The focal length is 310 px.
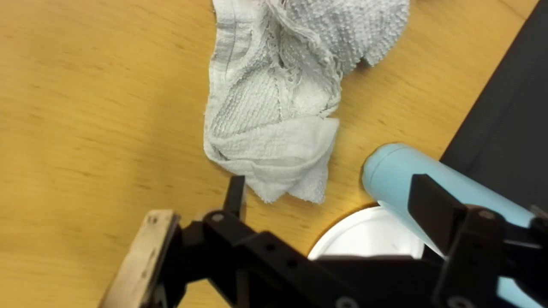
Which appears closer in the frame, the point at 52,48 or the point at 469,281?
the point at 469,281

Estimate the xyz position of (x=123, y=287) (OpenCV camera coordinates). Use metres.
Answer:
(-0.040, 0.035, 0.083)

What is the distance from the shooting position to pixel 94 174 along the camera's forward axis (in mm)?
269

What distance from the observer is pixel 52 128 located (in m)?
0.245

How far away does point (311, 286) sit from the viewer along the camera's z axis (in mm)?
81

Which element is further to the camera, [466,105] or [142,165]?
[466,105]

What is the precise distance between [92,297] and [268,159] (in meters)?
0.228

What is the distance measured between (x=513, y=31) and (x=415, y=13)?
0.123m

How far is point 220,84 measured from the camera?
0.866ft

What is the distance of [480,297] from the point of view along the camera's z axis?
0.076m

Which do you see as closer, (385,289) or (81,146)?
(385,289)

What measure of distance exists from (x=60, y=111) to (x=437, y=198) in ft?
0.864

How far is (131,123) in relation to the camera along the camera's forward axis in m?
0.259

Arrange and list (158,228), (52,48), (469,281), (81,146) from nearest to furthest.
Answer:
1. (469,281)
2. (158,228)
3. (52,48)
4. (81,146)

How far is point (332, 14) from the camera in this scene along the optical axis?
238 mm

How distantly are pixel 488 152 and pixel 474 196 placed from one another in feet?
0.508

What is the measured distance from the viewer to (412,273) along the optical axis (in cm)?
9.5

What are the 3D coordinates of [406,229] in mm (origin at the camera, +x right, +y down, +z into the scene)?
(162, 92, 386)

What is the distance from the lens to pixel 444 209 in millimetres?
137

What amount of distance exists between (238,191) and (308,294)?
66mm

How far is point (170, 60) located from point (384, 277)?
22.3 centimetres

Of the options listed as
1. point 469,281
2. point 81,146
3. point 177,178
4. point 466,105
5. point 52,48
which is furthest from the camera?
point 466,105

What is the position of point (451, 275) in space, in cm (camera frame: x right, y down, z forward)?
(4.8, 3.3, 8.6)
